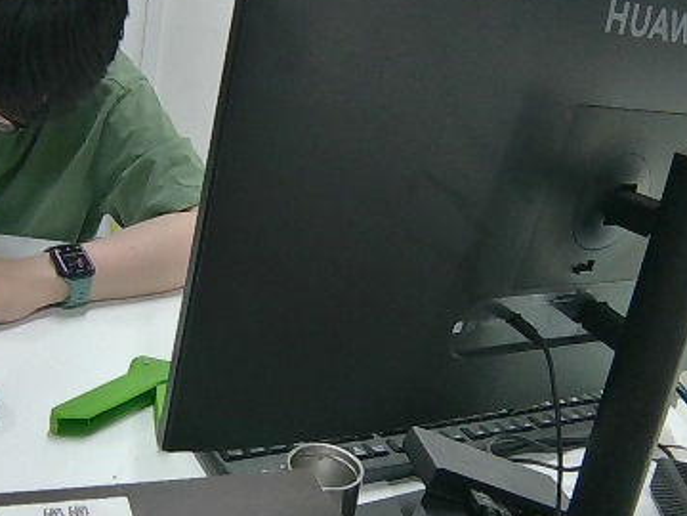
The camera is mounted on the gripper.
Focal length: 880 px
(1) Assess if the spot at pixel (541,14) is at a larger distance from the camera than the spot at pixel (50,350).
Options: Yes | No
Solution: No
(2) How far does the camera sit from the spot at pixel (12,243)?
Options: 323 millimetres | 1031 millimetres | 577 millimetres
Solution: 1031 millimetres
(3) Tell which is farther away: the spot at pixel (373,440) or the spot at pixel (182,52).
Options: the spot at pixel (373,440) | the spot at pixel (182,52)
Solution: the spot at pixel (182,52)
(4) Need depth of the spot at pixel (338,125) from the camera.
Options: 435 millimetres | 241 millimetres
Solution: 435 millimetres
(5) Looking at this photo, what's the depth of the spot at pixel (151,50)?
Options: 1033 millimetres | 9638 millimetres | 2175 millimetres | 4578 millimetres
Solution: 2175 millimetres
